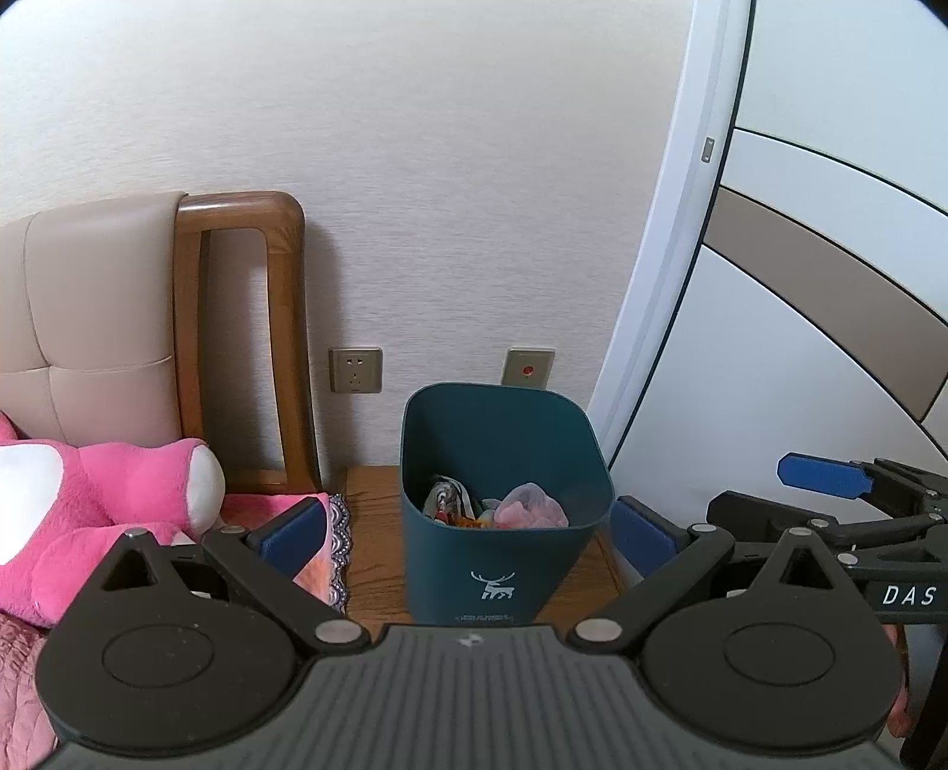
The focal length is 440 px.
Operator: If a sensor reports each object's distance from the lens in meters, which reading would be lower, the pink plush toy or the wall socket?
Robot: the pink plush toy
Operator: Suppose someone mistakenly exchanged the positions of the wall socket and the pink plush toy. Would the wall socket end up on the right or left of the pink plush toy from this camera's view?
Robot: left
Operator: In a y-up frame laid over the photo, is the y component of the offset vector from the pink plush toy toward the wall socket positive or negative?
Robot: positive
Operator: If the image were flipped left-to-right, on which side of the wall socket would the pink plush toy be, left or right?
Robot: right
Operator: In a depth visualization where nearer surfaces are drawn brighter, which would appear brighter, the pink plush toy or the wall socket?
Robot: the pink plush toy
